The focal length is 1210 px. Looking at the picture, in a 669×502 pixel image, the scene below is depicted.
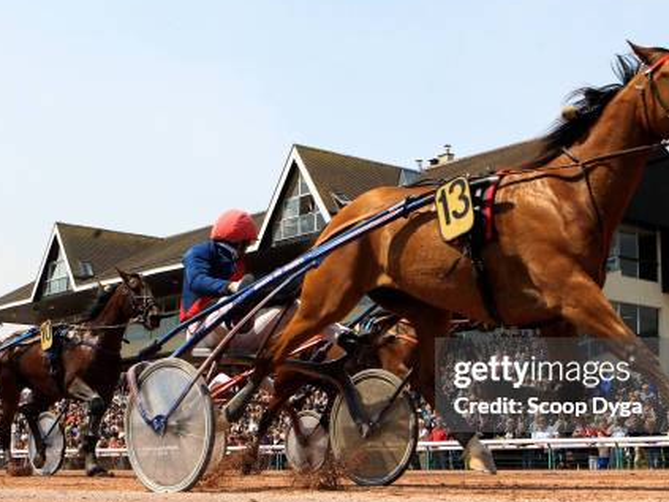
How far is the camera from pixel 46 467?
16828 mm

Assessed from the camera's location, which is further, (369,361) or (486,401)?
(486,401)

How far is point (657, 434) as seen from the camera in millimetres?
18064

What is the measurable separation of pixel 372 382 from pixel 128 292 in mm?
6351

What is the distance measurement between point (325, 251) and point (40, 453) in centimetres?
936

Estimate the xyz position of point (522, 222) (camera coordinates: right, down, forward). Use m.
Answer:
(1.19, -0.18, 7.68)

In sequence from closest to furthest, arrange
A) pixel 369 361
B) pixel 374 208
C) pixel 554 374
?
pixel 374 208 < pixel 369 361 < pixel 554 374

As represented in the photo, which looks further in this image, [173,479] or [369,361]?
[369,361]

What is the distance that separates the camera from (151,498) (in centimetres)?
751

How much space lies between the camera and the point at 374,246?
8555 millimetres

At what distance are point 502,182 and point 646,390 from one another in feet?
35.3

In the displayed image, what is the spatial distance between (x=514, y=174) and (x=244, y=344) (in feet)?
8.53

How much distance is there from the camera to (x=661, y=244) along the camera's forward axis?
38369 mm

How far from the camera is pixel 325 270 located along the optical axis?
8.70 meters

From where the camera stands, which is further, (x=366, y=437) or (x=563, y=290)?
(x=366, y=437)

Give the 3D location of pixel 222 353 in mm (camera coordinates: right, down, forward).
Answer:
(-839, 768, 9058)

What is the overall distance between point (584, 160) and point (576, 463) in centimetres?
1195

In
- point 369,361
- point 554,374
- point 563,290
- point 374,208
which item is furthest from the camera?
point 554,374

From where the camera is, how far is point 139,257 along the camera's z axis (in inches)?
2017

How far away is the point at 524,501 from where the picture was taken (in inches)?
262

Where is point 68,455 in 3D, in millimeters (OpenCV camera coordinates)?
(-5930, 4554, 27038)

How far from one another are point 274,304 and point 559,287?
8.81ft

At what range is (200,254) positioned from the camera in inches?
377
